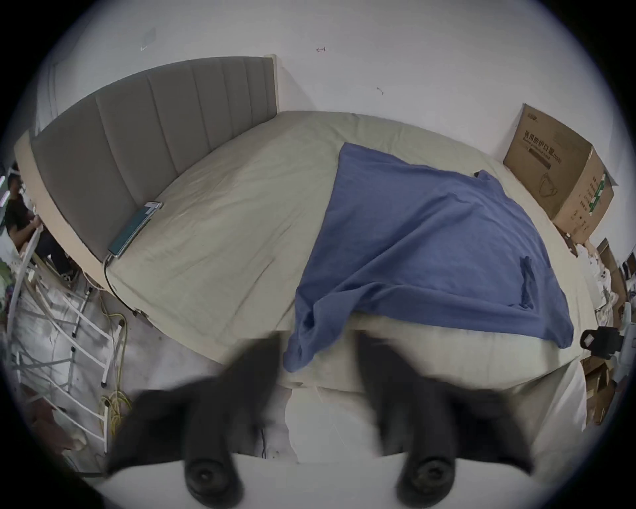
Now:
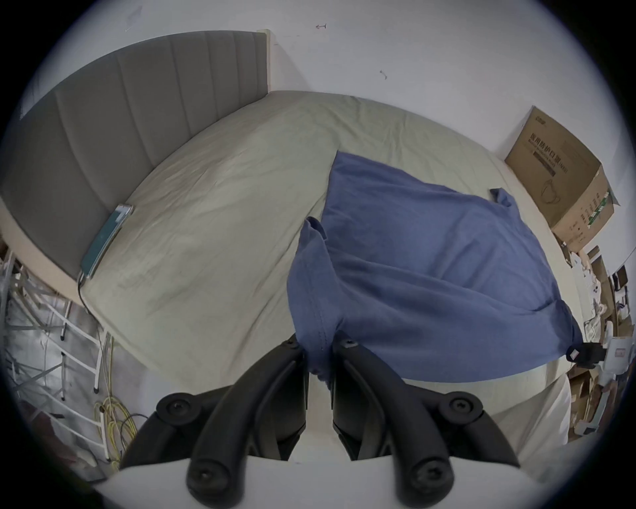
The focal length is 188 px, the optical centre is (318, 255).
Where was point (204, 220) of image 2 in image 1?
[224, 210]
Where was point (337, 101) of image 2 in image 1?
[338, 119]
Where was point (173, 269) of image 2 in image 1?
[197, 244]
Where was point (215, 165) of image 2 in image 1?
[233, 171]
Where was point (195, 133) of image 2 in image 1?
[214, 147]
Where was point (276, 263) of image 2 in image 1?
[281, 237]
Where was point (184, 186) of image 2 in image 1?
[207, 187]
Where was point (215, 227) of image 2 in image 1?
[233, 214]
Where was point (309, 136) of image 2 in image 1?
[312, 148]
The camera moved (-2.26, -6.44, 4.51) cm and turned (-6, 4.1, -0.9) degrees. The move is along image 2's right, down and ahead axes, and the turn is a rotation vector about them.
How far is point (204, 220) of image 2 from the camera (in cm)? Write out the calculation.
Same point in image 1: (224, 210)
Lens distortion: too large to triangulate
Depth ≈ 23.9 cm
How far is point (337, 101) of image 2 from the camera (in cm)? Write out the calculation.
Same point in image 1: (338, 119)
Lens distortion: too large to triangulate
Depth ≈ 62.3 cm
